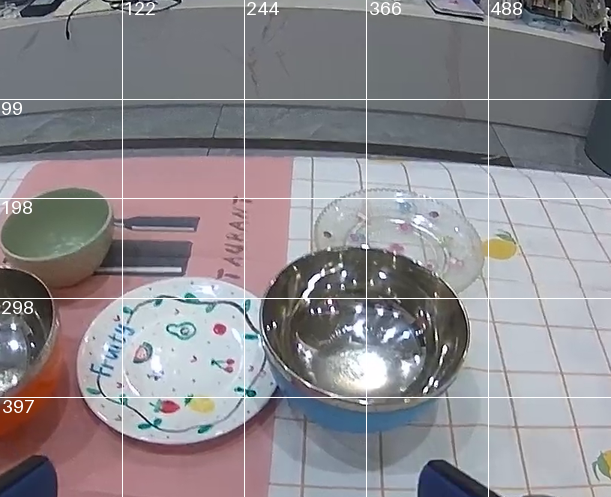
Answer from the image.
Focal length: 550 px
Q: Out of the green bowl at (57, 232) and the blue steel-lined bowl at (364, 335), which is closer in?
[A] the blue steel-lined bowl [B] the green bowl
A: [A] the blue steel-lined bowl
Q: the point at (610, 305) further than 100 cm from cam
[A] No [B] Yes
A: [A] No
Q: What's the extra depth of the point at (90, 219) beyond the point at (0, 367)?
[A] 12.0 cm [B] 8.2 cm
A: [A] 12.0 cm
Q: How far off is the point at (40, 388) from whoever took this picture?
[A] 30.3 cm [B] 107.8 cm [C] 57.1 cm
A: [A] 30.3 cm
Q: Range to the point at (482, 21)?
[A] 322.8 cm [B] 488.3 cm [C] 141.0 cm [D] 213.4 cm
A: [C] 141.0 cm
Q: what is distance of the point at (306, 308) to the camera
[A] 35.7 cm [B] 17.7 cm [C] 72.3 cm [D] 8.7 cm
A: [A] 35.7 cm
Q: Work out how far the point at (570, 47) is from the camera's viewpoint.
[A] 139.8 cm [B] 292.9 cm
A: [A] 139.8 cm
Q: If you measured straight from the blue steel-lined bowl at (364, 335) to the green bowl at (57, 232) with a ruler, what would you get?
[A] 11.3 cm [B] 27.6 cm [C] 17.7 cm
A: [B] 27.6 cm
